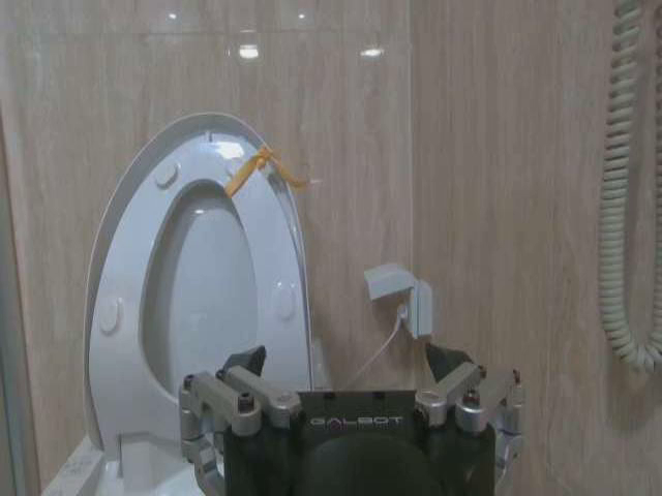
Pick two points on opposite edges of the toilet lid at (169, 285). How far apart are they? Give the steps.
Actual size ≈ 36.1 cm
Edge pixels: (87, 288), (305, 281)
Size in pixels = √((305 - 87)² + (288 - 281)²) = 218 px
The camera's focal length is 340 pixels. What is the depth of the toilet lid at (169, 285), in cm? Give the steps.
Depth = focal length × actual size / size in pixels = 340 × 36.1 / 218 = 56.3 cm
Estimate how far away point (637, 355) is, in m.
0.276
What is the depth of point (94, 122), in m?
0.858
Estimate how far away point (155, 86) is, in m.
0.852
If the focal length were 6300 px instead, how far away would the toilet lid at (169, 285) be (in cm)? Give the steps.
Depth = focal length × actual size / size in pixels = 6300 × 36.1 / 218 = 1043.3 cm
